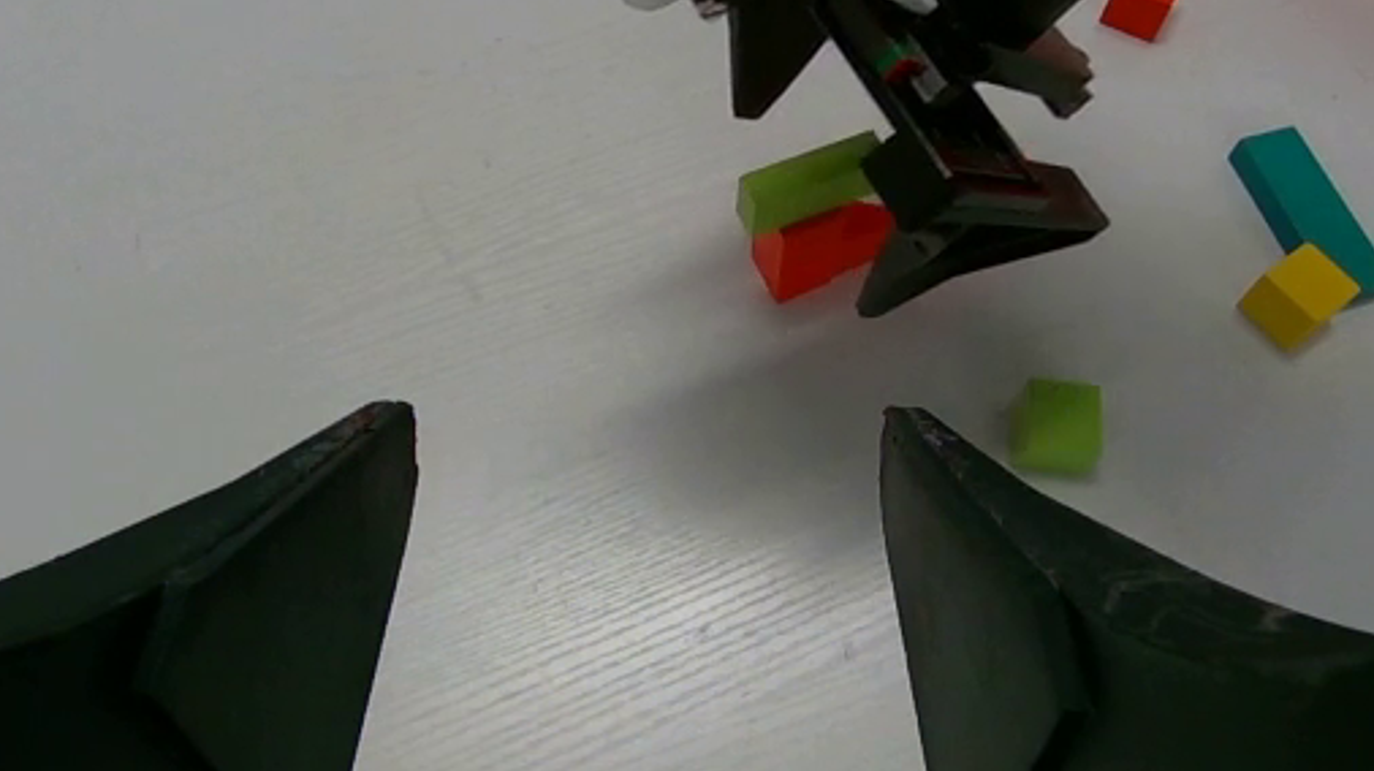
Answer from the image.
- Hey, how wide's the green block at (1060,414)? Answer in cm. A rough figure will do. Answer in JSON.
- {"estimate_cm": 3}
- How far into the scene is the lime-green block at (813,183), counting from the camera? Answer in cm. A rough figure will do. Answer in JSON.
- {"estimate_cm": 36}
- the cube at (1293,299) broader than 2 cm
Answer in JSON.
- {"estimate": true}
